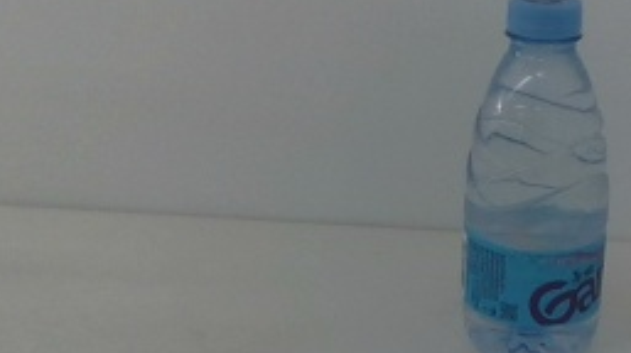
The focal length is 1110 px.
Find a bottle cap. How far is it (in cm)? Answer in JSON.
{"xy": [543, 13], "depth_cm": 46.6}
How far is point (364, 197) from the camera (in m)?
0.649
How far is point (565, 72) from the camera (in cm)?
47.7
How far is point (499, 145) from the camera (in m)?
0.484
